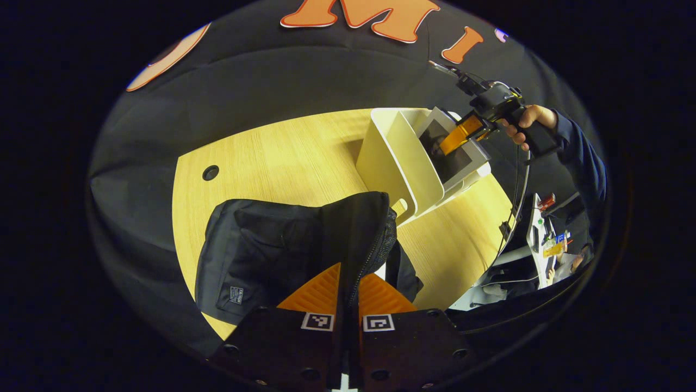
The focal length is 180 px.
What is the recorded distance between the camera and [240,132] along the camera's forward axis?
461 millimetres

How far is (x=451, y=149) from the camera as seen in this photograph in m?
0.29

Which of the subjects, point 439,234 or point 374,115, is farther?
point 439,234

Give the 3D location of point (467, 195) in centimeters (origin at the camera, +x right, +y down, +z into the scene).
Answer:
(39.5, -1.5, 47.6)

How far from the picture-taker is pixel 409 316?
64 millimetres

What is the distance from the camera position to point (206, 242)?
0.24 meters

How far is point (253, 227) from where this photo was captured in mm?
287

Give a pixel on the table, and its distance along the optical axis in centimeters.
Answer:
(288, 152), 45.6 centimeters

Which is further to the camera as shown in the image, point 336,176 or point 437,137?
point 336,176

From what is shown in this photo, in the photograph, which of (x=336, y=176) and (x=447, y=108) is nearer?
(x=336, y=176)

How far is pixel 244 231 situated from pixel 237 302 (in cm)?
15.5

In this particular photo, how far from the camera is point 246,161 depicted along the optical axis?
0.43 meters

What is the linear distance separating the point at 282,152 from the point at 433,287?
22.41 inches

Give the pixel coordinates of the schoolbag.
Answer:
[261,256]

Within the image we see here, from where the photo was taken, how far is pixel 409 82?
18.20 inches

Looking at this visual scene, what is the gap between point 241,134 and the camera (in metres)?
0.47

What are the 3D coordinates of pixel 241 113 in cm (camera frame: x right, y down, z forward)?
(-31.2, -28.7, 38.0)

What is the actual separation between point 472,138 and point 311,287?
358 mm

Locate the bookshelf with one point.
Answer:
(402, 163)

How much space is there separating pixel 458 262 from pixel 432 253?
0.10 m
